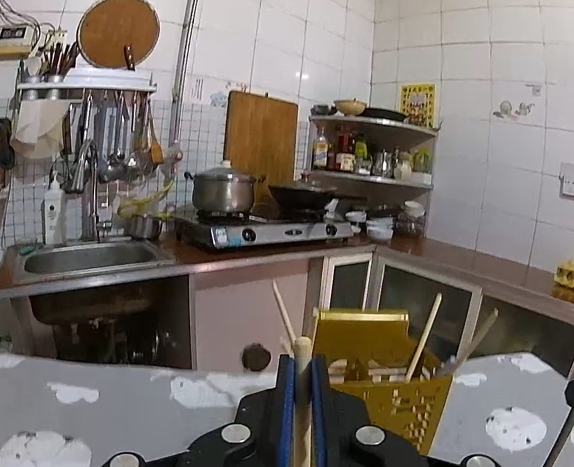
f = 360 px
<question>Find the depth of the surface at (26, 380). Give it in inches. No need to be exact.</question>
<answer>approximately 15 in</answer>
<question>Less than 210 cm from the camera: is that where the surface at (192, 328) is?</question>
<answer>yep</answer>
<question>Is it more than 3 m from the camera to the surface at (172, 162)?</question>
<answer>nope</answer>
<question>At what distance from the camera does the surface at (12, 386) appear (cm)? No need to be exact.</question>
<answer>approximately 35 cm</answer>
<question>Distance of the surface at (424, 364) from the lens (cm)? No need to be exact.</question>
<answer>approximately 35 cm</answer>
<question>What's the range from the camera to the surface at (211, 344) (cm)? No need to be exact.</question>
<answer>approximately 120 cm</answer>
